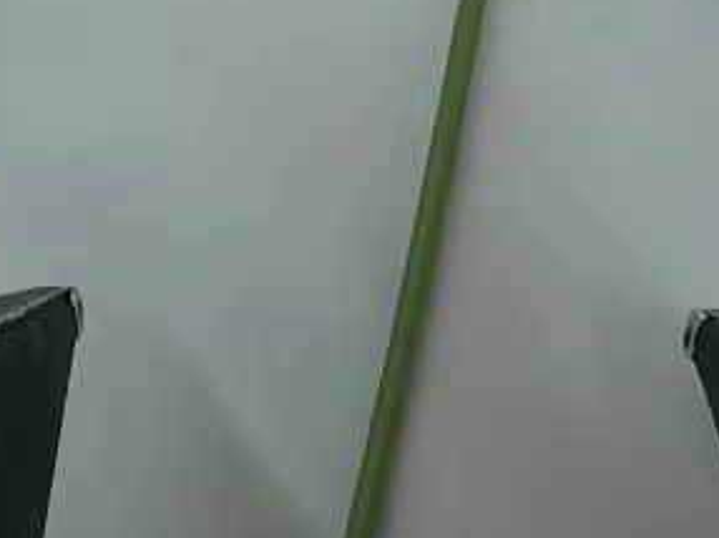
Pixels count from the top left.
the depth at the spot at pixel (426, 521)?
128 mm
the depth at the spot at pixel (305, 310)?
137 mm
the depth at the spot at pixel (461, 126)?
150 mm
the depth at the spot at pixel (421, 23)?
156 mm
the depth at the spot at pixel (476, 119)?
151 mm
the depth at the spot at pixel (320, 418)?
131 mm
